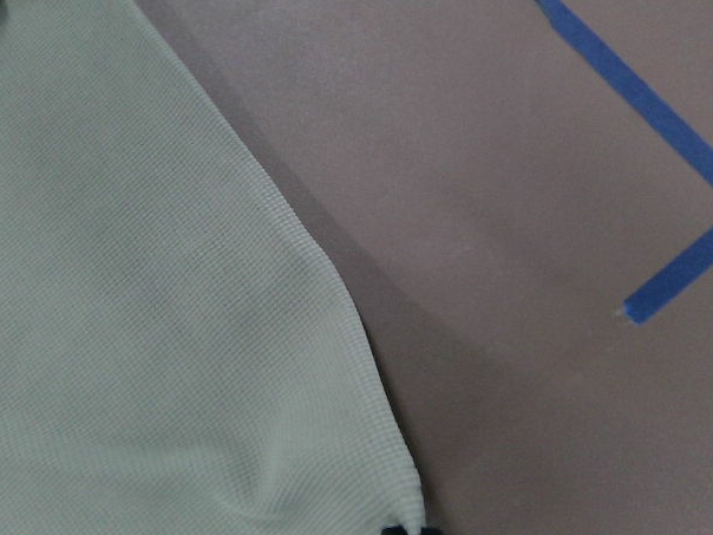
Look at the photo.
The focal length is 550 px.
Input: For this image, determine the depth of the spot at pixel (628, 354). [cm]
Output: Roughly 19.2 centimeters from the viewpoint.
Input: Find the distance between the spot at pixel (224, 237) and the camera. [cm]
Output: It's 21.7 centimeters away.
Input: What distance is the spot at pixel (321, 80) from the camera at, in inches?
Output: The depth is 8.8 inches.
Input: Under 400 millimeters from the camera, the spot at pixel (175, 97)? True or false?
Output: true
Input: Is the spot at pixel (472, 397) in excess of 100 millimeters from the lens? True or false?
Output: true
